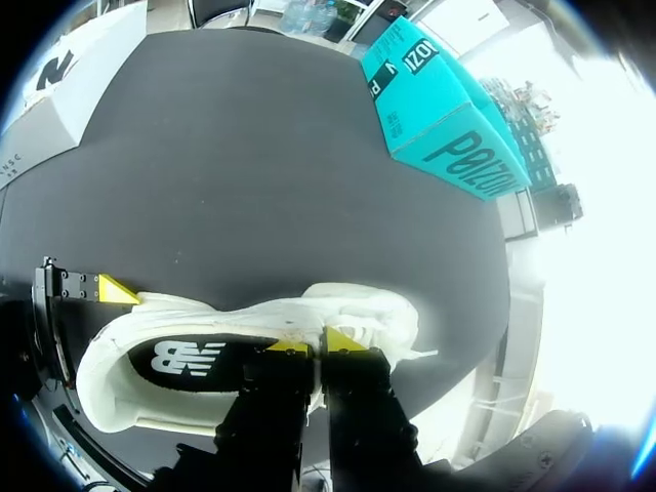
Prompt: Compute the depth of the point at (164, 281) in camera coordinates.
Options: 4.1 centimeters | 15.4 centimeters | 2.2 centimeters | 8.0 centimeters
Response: 15.4 centimeters

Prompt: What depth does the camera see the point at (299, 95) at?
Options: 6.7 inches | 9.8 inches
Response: 9.8 inches

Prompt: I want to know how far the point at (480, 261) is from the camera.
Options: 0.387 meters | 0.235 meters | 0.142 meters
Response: 0.387 meters

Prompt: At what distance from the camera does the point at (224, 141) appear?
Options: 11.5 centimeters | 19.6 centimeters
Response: 19.6 centimeters

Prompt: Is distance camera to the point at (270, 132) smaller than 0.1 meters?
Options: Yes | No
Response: No

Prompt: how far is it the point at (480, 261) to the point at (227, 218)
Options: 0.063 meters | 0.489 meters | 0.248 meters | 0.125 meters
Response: 0.489 meters

